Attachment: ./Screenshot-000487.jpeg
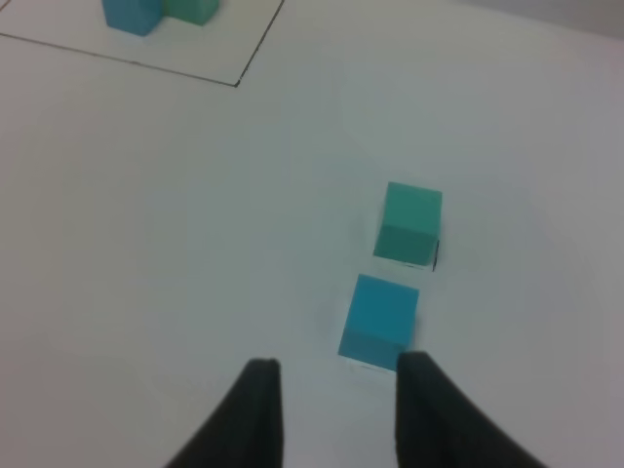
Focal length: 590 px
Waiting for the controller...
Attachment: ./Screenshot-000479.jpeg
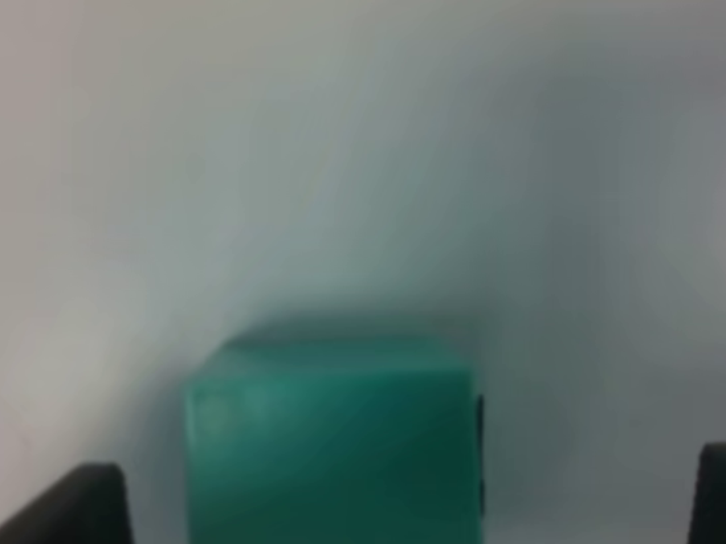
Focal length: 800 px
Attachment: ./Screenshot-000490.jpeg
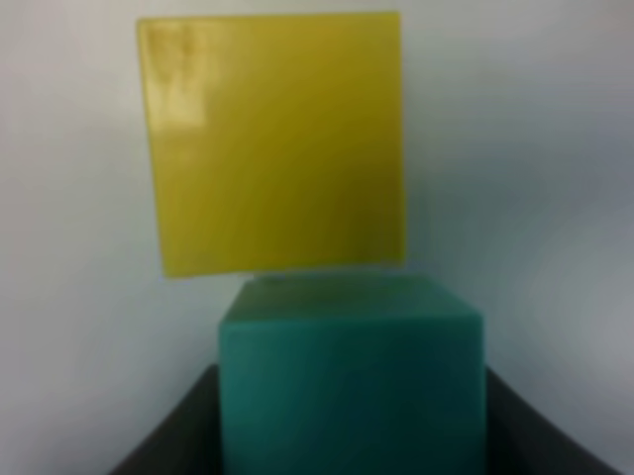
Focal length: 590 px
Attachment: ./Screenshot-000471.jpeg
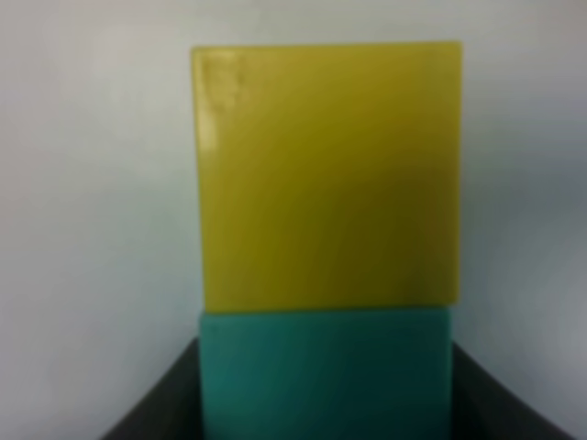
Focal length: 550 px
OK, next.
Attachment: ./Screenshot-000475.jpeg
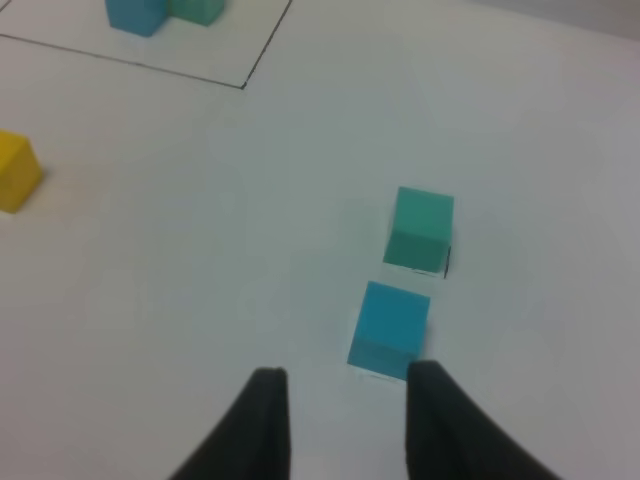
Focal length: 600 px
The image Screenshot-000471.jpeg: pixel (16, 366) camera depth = 123 mm
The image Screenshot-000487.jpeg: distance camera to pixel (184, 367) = 361 mm
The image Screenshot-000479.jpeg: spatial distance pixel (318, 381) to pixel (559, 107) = 70 mm
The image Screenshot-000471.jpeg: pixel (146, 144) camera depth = 119 mm
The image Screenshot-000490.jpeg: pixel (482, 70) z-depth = 132 mm
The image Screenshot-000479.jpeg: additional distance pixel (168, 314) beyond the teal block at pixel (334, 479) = 33 mm
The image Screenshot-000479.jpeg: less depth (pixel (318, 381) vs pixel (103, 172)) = pixel (318, 381)
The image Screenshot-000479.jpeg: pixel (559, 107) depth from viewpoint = 144 mm
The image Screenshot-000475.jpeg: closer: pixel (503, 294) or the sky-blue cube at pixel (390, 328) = the sky-blue cube at pixel (390, 328)
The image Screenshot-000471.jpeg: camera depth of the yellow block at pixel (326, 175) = 89 mm
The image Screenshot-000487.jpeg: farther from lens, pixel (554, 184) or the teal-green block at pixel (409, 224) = pixel (554, 184)
